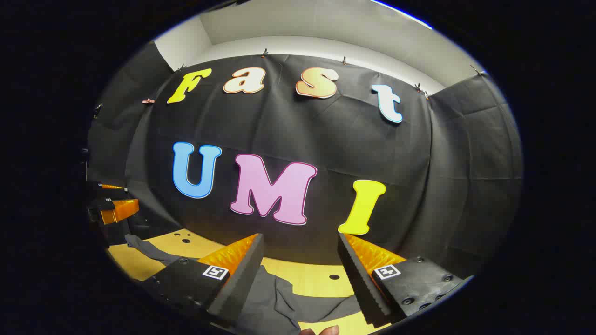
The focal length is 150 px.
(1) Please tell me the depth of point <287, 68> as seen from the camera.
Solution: About 68 centimeters.
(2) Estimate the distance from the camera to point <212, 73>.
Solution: About 60 centimeters.
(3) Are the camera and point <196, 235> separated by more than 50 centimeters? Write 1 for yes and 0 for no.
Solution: 1
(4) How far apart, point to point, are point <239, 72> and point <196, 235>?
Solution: About 118 centimeters.
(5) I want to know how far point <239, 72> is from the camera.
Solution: About 65 centimeters.
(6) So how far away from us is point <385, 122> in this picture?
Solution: About 64 centimeters.
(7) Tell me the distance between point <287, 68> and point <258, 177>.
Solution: About 73 centimeters.
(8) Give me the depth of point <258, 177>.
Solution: About 61 centimeters.
